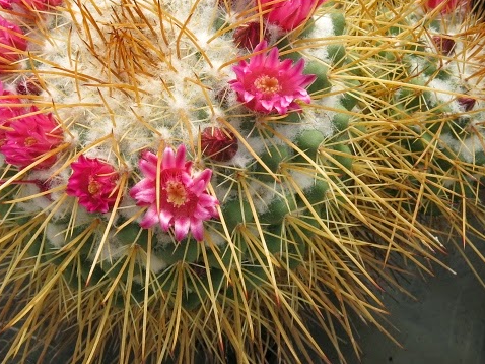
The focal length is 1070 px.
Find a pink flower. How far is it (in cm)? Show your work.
Pixel: (174, 193)
Opposite edges: (145, 152), (203, 238)
Size in pixels = √((203 − 145)² + (238 − 152)²) = 104 px
Actual size ≈ 2.2 cm
Distance from the camera = focal length × actual size ÷ size in pixels = 1070 × 2.2 ÷ 104 = 22.6 cm
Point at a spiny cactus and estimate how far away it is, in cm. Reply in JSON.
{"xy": [465, 102], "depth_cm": 28.8}
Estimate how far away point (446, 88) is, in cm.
29.0
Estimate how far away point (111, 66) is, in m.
0.245
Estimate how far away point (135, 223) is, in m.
0.242
